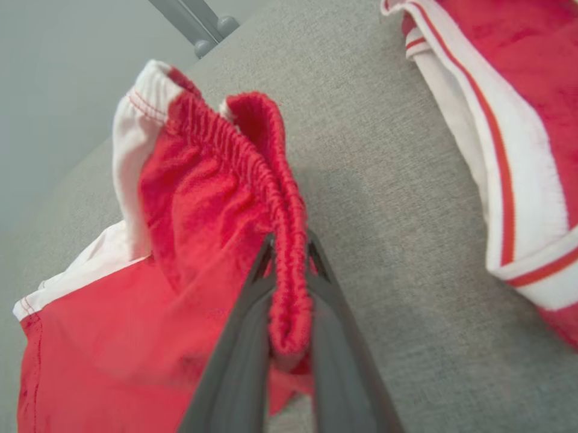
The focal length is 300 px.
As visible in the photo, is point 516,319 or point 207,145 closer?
point 516,319

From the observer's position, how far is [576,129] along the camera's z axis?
0.100 m

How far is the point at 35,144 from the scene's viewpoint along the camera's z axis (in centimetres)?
64.2

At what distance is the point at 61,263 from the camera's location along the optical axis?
0.946 ft

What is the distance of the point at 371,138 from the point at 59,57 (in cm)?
64.0

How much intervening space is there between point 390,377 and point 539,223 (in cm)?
7.8

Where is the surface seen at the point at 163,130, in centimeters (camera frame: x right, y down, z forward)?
(-5.7, -3.9, 13.2)

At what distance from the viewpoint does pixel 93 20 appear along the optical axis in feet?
1.591

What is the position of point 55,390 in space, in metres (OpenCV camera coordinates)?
(-0.177, 0.132, 0.212)

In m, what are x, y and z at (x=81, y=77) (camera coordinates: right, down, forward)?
(-0.408, -0.273, 0.556)

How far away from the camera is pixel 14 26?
458 mm

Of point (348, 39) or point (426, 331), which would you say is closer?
point (426, 331)

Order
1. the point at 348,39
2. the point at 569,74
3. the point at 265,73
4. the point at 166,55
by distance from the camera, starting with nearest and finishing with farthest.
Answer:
the point at 569,74 → the point at 348,39 → the point at 265,73 → the point at 166,55

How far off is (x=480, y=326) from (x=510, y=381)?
19mm

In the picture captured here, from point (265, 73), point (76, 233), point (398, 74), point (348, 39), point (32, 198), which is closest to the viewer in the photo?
point (398, 74)

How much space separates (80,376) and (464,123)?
0.281 m

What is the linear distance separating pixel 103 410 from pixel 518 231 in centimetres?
24.5

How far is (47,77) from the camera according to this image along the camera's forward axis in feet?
1.764

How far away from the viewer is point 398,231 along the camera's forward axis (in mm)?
135

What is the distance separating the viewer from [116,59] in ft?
1.797

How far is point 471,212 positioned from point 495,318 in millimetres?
41

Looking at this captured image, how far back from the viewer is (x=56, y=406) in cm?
20.7

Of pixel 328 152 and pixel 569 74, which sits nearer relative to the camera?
pixel 569 74
